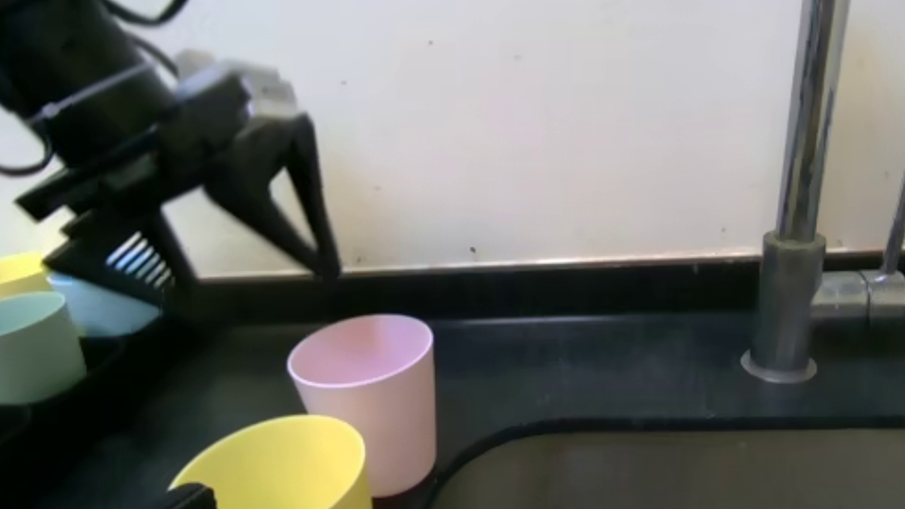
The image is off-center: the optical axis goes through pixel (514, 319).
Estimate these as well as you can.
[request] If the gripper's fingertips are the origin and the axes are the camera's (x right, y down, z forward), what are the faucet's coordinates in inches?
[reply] (7.4, -4.1, 11.3)
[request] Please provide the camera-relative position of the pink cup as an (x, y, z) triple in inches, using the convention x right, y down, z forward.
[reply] (-3.0, 1.6, 12.4)
